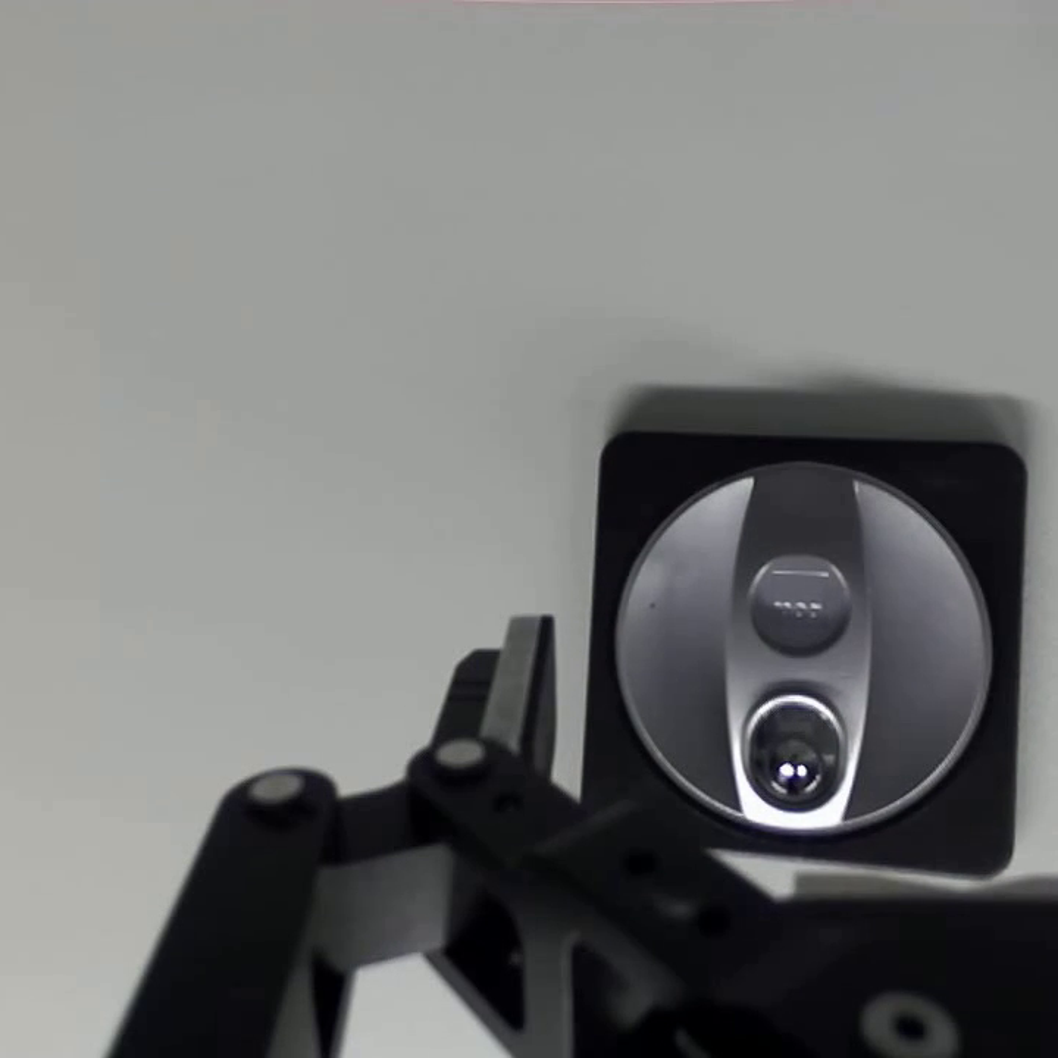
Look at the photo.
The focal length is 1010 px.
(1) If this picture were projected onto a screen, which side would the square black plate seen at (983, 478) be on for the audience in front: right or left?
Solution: right
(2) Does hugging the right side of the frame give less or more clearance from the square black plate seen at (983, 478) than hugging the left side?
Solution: less
